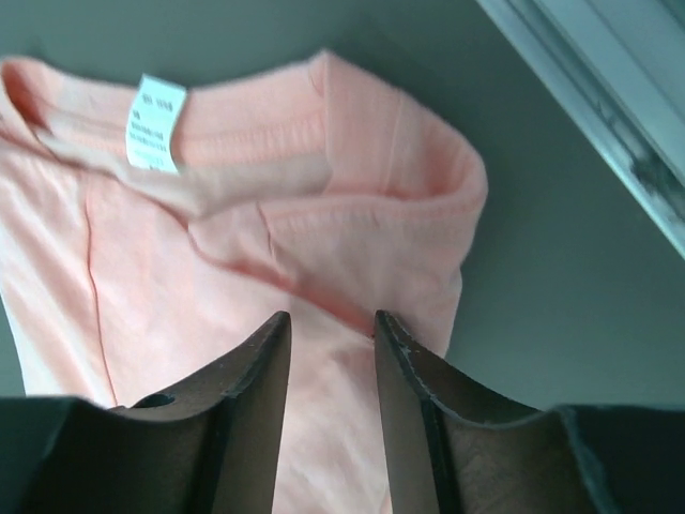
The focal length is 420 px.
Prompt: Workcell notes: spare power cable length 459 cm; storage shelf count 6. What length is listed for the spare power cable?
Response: 459 cm

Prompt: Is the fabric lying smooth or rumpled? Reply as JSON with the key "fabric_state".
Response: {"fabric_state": "rumpled"}

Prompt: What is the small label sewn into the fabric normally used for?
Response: It normally gives information such as the size, material or care instructions.

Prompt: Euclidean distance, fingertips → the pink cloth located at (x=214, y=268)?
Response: 5.3 cm

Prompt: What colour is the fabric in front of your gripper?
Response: The fabric is light pink.

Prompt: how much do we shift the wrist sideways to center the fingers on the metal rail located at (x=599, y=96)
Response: right 7.6 cm

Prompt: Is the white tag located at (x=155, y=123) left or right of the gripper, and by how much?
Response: left 6.7 cm

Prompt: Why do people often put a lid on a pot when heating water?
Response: A lid keeps heat in, so the water boils sooner.

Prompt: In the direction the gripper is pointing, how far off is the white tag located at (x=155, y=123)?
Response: 6.1 cm

